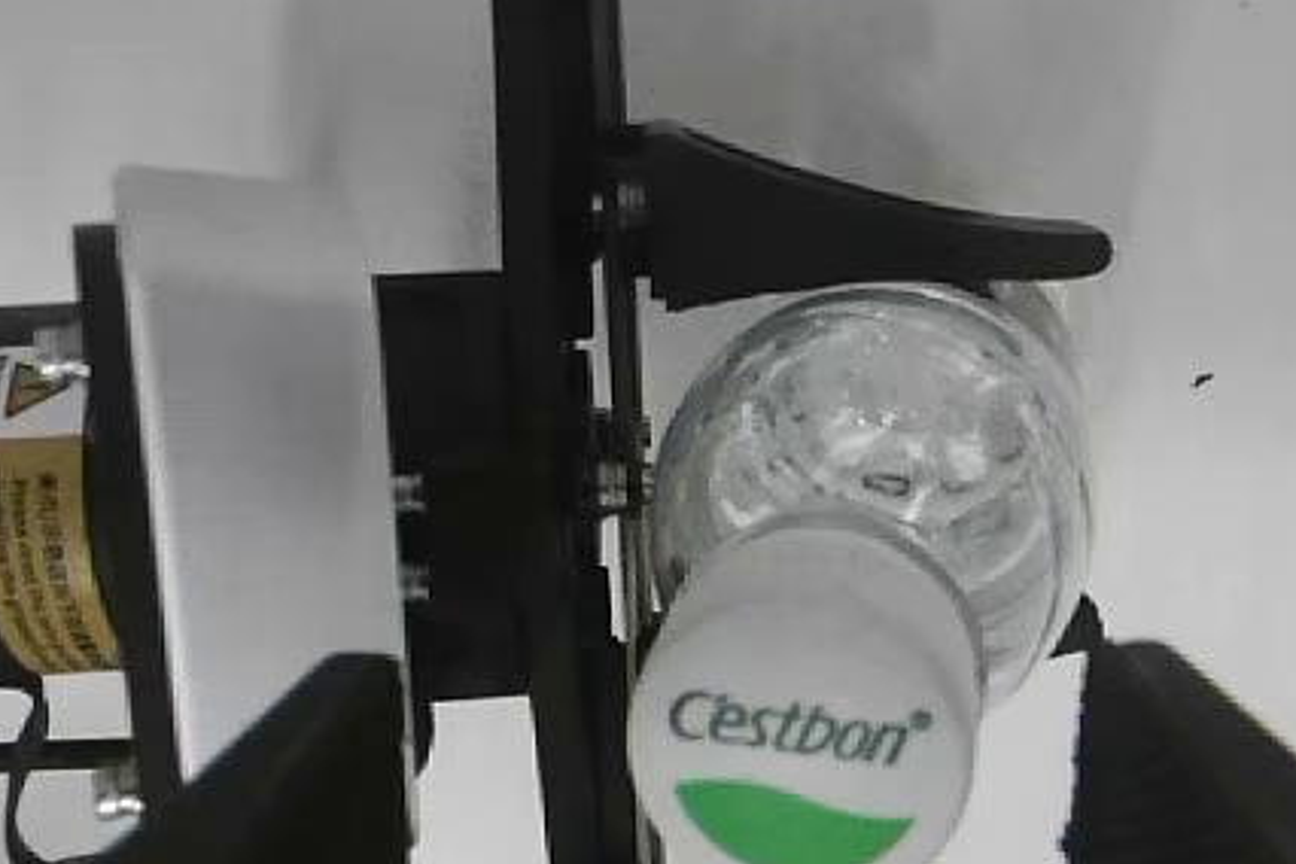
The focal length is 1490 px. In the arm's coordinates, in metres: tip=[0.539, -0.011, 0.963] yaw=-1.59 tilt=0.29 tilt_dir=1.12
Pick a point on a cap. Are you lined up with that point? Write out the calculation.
Cap: at (807, 692)
Spot straight below the gripper: (777, 695)
Gap right in the image ≈ 0.003 m
Gap up in the image ≈ 0.000 m
Image right, in the arm's axes = (cos(yaw), sin(yaw)) = (cos(-1.59), sin(-1.59)) = (-0.019, -1.000)
Image up, in the arm's axes = (-sin(yaw), cos(yaw)) = (1.000, -0.019)
Move = gap right * image right + gap up * image up = 0.003 * (-0.019, -1.000) + 0.000 * (1.000, -0.019) = (0.000, -0.003) m
Target = tip + move = (0.539, -0.011) + (0.000, -0.003) = (0.539, -0.014) m
Length of the move = sqrt(0.000^2 + (-0.003)^2) = 0.003 m
Lined up (within 0.02 m)? 0.003 < 0.02, so yes
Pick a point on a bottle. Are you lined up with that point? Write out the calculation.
Bottle: at (929, 564)
Spot straight below the gripper: (777, 695)
Gap right in the image ≈ 0.011 m
Gap up in the image ≈ 0.005 m
Image right, in the arm's axes = (cos(yaw), sin(yaw)) = (cos(-1.59), sin(-1.59)) = (-0.019, -1.000)
Image up, in the arm's axes = (-sin(yaw), cos(yaw)) = (1.000, -0.019)
Move = gap right * image right + gap up * image up = 0.011 * (-0.019, -1.000) + 0.005 * (1.000, -0.019) = (0.005, -0.011) m
Target = tip + move = (0.539, -0.011) + (0.005, -0.011) = (0.544, -0.022) m
Length of the move = sqrt(0.005^2 + (-0.011)^2) = 0.012 m
Lined up (within 0.02 m)? 0.012 < 0.02, so yes
